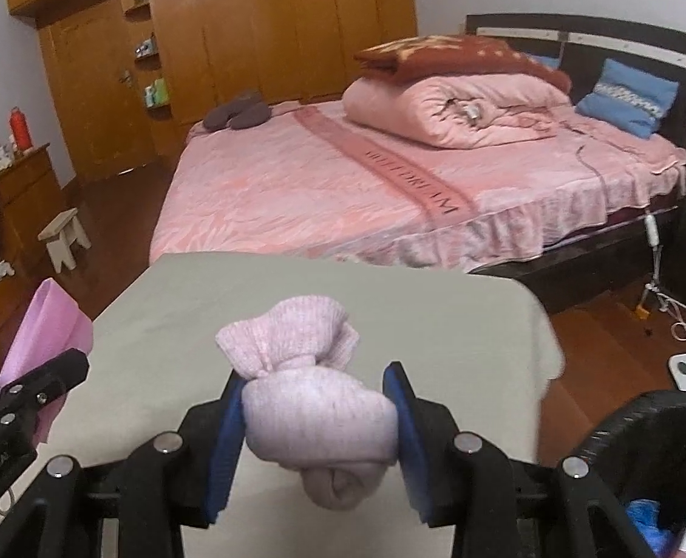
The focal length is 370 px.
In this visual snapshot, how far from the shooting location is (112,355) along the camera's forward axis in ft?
1.284

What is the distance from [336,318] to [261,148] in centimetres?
128.7

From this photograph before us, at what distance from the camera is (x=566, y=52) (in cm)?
145.4

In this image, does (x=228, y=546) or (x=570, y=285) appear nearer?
(x=228, y=546)

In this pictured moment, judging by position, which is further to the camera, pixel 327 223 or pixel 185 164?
pixel 185 164

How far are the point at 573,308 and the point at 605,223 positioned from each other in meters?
0.303

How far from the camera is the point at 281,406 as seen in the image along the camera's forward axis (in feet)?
0.292

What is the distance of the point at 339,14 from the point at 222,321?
125.32 inches

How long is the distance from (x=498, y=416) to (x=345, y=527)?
0.159 m

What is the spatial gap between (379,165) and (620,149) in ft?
3.104

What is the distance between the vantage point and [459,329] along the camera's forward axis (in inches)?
14.99

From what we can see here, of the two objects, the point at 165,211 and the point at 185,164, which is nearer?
the point at 165,211

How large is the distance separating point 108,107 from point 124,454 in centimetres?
370.6

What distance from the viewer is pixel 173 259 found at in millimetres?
568

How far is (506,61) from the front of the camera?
0.957 meters

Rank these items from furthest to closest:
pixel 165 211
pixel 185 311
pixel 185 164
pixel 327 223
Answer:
pixel 185 164, pixel 165 211, pixel 327 223, pixel 185 311

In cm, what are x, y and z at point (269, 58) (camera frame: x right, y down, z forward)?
(-58.2, -184.1, 267.2)

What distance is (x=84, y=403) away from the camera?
0.328 metres

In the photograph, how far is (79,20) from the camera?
219.1 cm

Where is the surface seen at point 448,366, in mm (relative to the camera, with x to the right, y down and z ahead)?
(103, 84, 344)

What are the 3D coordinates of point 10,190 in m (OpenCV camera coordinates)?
(-1.809, -0.498, 1.383)

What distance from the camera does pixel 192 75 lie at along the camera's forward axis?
2.551 m

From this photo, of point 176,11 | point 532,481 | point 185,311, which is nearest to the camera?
point 532,481
